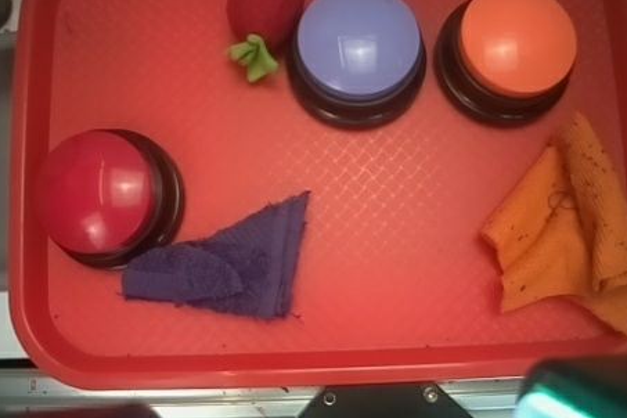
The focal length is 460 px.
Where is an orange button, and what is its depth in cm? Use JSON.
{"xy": [515, 49], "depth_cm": 25.9}
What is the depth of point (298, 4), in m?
0.277
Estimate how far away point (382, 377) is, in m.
0.268
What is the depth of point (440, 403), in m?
0.268
